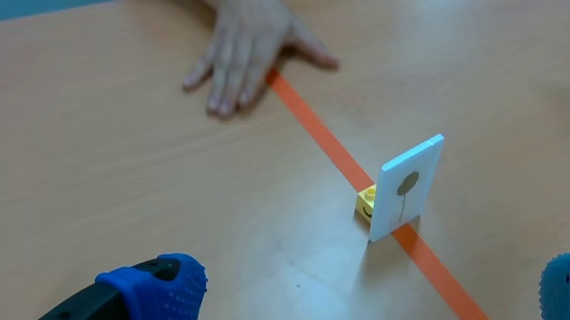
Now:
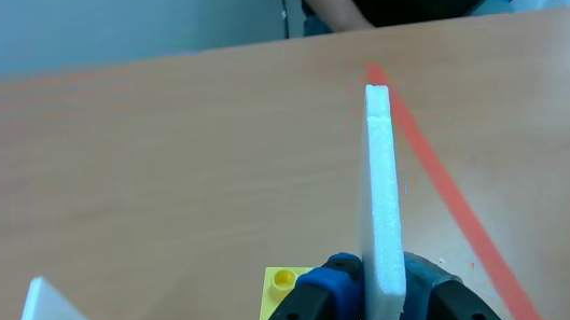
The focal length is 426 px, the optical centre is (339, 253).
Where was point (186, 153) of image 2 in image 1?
[38, 139]
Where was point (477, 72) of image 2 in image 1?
[332, 18]
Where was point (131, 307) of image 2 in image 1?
[16, 314]
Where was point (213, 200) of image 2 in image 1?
[83, 186]
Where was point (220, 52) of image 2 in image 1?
[48, 19]
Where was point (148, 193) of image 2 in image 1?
[1, 190]
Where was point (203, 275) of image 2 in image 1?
[91, 264]
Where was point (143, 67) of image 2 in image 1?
out of view
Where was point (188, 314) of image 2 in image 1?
hidden
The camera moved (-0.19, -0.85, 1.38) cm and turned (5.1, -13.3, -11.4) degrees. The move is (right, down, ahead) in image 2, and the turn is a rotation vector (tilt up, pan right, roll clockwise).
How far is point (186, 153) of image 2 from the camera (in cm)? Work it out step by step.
Match in image 1: (38, 139)
Lens distortion: small
Without the rotation = (38, 139) rotated by (-5.1, 13.3, 11.4) degrees = (192, 149)
Disparity in x = 192 − 186 = 6 px, too small to triangulate
Depth ≈ 40.3 cm
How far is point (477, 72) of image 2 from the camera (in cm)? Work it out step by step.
Match in image 1: (332, 18)
Lens distortion: small
Without the rotation = (332, 18) rotated by (-5.1, 13.3, 11.4) degrees = (473, 71)
Disparity in x = 473 − 477 = -4 px, too small to triangulate
Depth ≈ 47.7 cm
